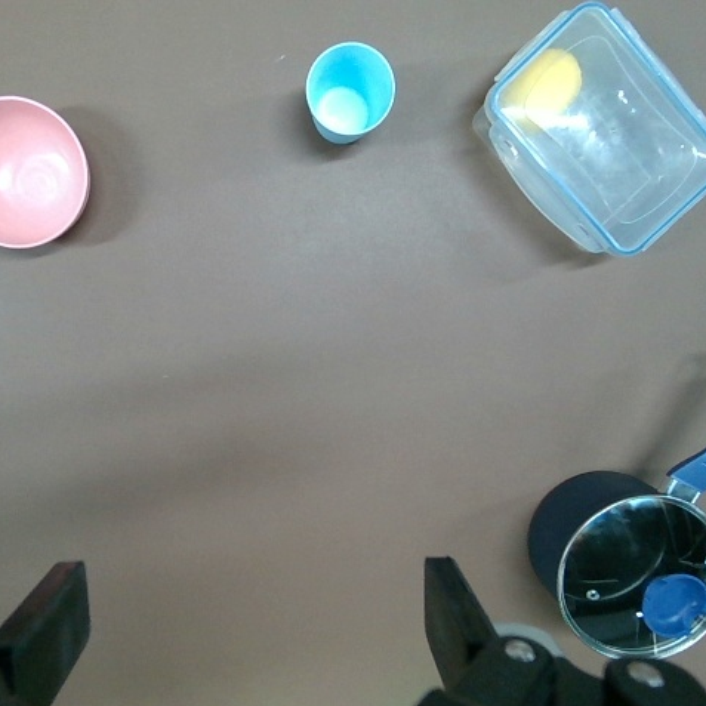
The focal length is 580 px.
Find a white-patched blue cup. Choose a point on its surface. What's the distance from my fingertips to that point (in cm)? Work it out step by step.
Where the fingertips would meet: at (258, 566), depth ≈ 16.4 cm
White-patched blue cup: at (350, 80), depth ≈ 54.9 cm
Ahead = object depth − fingertip depth = 54.9 − 16.4 = 38.5 cm
Right of the fingertips ≈ 6.2 cm
Down from the fingertips ≈ -32.7 cm
Total distance = √(ahead² + right² + down²) = √(38.5² + 6.2² + (-32.7)²) = 50.9 cm
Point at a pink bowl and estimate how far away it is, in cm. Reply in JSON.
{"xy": [15, 170], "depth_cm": 56.0}
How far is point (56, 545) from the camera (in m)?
0.627
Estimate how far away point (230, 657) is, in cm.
65.0
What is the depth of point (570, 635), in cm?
65.4
